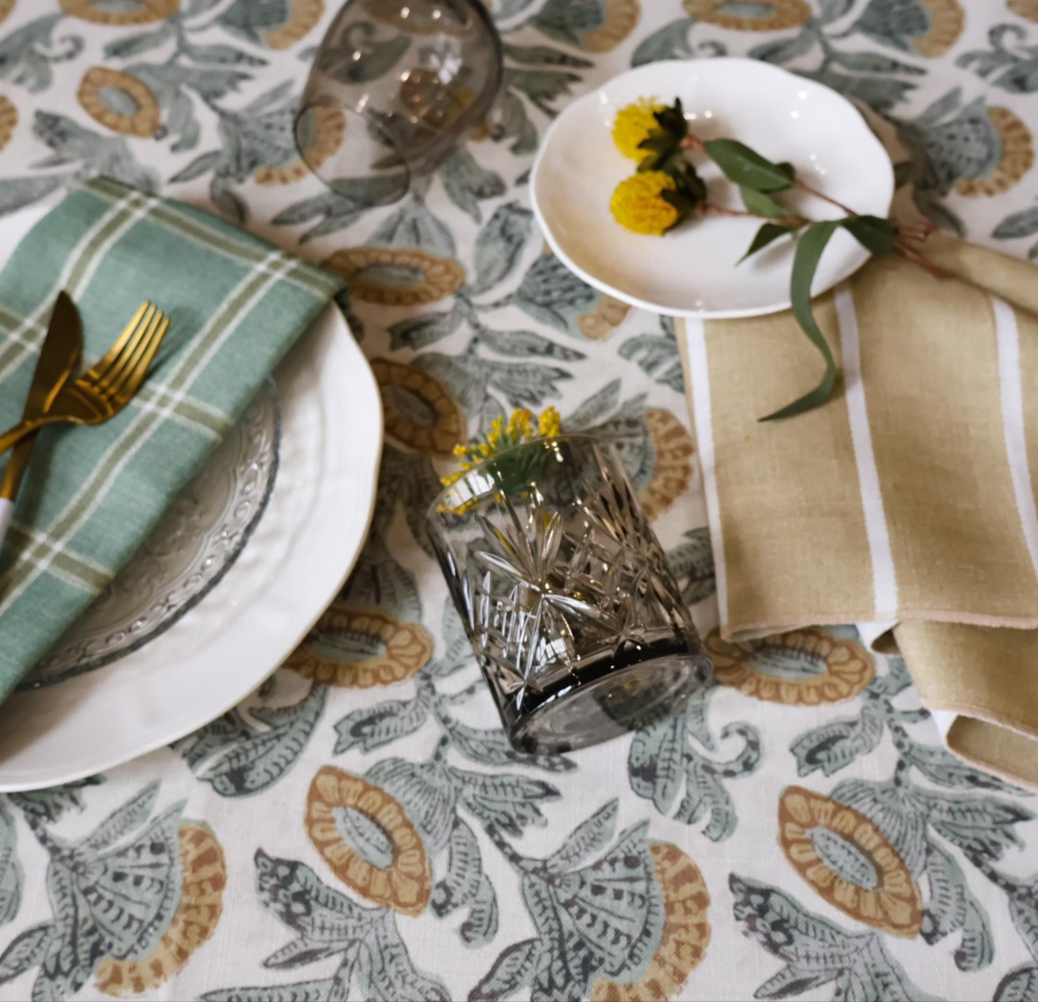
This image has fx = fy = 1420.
**Question:** Along the viewing direction, how far away is the surface at (x=210, y=624)? Measure in centimeters.
**Answer:** Estimated at 55.8 cm.

**Question:** Work out how far the grey embossed glass plate at pixel (x=178, y=552) is from the green leaf at pixel (x=807, y=316). Measure in centimeters.
**Answer:** Somewhere around 27.7 cm.

**Question:** For this image, determine the depth of the eucalyptus sprig at pixel (x=758, y=204). Measure in centimeters.
**Answer:** Roughly 63.8 cm from the viewpoint.

**Question:** Estimate the distance from the camera to the small white plate at pixel (x=708, y=242). Measure in centimeters.
**Answer:** The small white plate at pixel (x=708, y=242) sits about 64.7 cm away.

**Question:** How far from the eucalyptus sprig at pixel (x=758, y=204) is the small white plate at pixel (x=708, y=242)? Measure in centimeters.
**Answer:** Close to 2.8 cm.

